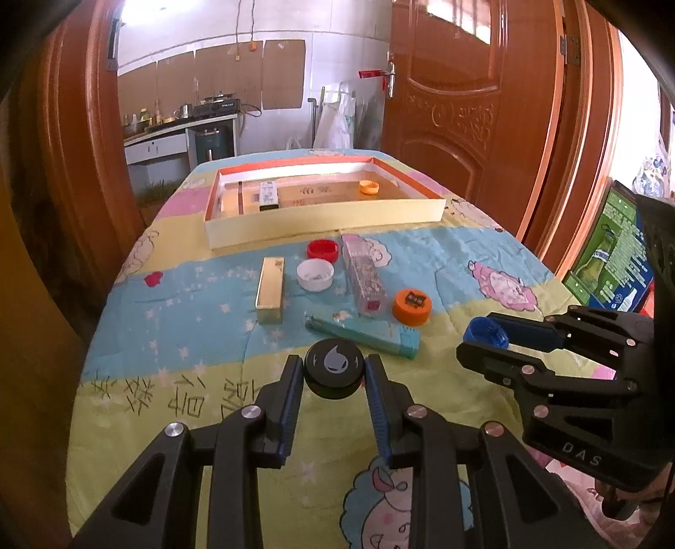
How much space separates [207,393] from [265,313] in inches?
2.73

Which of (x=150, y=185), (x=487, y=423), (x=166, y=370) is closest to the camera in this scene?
(x=487, y=423)

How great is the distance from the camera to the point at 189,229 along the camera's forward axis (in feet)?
0.916

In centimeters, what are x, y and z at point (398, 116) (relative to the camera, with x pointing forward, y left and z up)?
(90.1, -27.1, 77.2)

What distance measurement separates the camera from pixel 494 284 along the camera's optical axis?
232 millimetres

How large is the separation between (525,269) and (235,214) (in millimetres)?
377

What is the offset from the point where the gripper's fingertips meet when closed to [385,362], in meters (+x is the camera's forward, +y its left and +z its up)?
(0.032, -0.033, -0.009)

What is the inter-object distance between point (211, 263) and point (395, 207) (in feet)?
0.703

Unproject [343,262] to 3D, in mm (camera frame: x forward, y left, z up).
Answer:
(239, -8, 30)

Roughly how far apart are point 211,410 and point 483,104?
2.839 feet

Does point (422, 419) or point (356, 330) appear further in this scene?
point (356, 330)

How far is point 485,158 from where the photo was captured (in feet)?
1.887

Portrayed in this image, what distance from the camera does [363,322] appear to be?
6.90 inches

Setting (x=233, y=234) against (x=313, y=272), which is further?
(x=233, y=234)

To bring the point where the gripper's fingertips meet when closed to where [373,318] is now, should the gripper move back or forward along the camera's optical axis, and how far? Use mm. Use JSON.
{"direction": "forward", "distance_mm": 60}

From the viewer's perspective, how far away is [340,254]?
24.9 centimetres

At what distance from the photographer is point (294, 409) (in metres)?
0.091

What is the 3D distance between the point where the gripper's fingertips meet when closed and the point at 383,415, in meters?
0.054

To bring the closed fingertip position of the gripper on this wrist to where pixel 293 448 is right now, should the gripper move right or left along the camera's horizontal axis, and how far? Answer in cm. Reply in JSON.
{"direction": "left", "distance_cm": 2.2}

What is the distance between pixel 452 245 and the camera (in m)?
0.279

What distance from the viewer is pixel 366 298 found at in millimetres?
185

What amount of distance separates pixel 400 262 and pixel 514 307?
0.406 feet

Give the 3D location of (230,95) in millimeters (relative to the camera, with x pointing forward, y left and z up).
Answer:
(1229, 689, 1318)

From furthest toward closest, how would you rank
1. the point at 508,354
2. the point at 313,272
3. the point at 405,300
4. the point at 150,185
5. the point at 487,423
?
the point at 150,185
the point at 313,272
the point at 405,300
the point at 508,354
the point at 487,423

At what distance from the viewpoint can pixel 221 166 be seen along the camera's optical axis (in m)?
0.522

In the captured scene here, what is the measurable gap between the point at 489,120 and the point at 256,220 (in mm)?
706

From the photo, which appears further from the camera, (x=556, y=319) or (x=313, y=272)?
(x=313, y=272)
